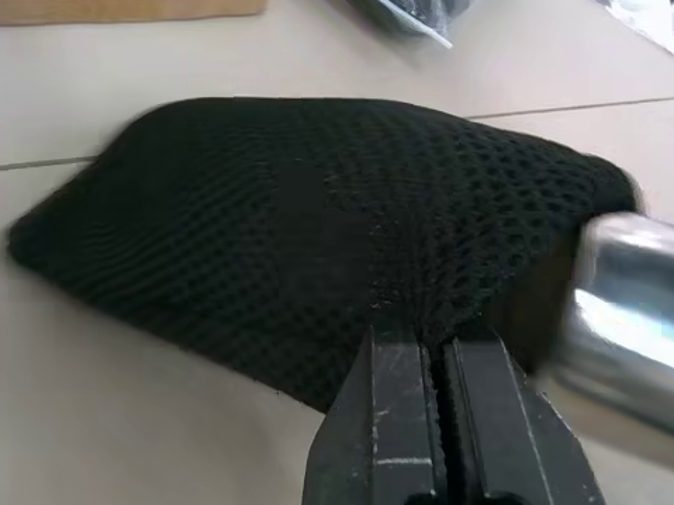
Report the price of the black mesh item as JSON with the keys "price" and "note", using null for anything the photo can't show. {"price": null, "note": "The price can't be told from the photo."}
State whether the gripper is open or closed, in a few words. Closed on the fabric
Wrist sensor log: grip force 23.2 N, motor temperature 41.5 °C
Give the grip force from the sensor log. 23.2 N
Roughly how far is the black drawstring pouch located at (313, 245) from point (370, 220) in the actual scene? Around 0.5 inches, point to point.
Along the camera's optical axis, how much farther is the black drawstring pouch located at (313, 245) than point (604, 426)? Estimated 1.1 inches.
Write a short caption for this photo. Gripper pinching black mesh fabric
